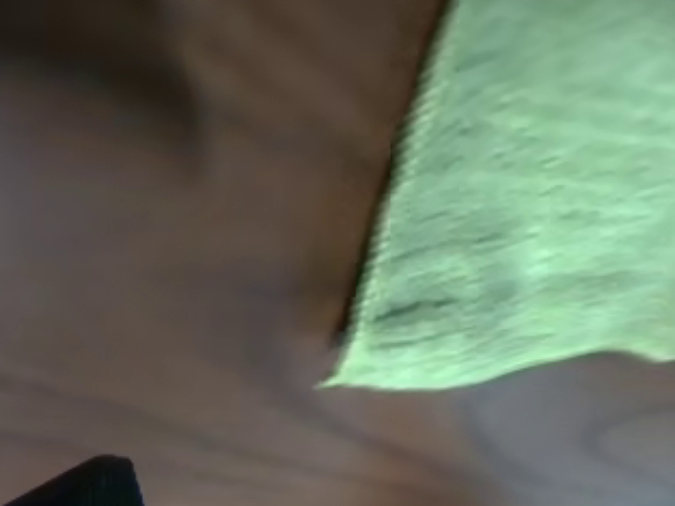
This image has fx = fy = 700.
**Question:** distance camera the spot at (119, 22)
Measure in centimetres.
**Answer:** 10.9 cm

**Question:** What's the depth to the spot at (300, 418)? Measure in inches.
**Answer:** 7.6 in

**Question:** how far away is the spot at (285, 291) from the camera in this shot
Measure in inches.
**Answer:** 6.3 in

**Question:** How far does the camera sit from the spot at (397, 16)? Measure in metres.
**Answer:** 0.124 m

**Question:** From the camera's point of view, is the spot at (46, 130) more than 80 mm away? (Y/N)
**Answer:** Y

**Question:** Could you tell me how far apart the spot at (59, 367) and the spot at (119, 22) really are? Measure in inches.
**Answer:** 2.9 in

